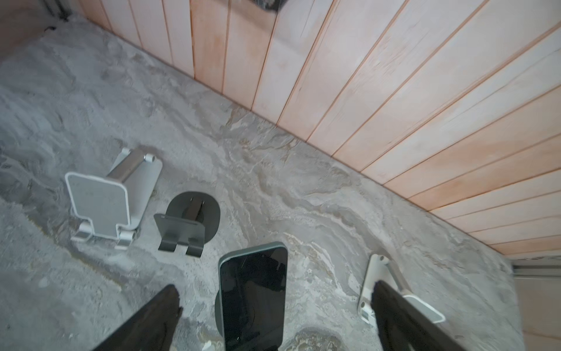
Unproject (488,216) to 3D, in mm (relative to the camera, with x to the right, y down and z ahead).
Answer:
(470, 72, 432)

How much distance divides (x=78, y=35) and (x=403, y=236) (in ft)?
2.468

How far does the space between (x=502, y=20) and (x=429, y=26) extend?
6.6cm

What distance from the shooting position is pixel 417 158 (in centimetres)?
38.7

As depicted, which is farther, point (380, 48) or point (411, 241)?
point (411, 241)

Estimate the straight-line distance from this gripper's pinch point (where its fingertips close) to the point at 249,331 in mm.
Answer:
167

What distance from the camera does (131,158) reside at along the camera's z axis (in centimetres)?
29.3

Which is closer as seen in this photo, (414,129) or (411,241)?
(414,129)

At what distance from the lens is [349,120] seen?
1.229 ft

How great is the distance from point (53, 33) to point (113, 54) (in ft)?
0.332

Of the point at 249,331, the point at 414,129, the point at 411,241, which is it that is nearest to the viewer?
the point at 249,331

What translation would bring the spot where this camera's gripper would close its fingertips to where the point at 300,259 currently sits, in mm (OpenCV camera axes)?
(46, 77, 251)

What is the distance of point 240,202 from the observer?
0.350 metres

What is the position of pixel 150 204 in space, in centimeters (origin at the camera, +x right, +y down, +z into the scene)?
(-19.6, 3.4, 31.0)

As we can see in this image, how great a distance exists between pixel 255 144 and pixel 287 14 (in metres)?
0.202

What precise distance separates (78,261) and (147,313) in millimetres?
290

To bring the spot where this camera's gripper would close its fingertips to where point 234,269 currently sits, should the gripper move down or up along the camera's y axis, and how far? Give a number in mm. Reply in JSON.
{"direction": "down", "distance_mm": 27}

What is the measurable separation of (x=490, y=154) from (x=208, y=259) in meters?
0.492

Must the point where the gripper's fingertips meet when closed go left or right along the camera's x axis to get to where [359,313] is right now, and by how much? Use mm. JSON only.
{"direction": "right", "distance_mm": 144}

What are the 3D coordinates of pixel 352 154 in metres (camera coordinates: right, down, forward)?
(0.174, -0.055, 0.438)

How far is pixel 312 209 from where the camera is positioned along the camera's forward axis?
0.384m

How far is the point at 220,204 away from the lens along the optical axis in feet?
1.115

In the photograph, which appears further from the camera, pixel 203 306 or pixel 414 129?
pixel 414 129

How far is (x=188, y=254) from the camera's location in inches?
10.99

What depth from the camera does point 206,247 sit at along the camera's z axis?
311 mm

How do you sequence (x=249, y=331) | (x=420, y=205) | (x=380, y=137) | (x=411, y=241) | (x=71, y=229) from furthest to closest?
(x=420, y=205) > (x=411, y=241) > (x=380, y=137) > (x=71, y=229) > (x=249, y=331)

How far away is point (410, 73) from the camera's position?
283 millimetres
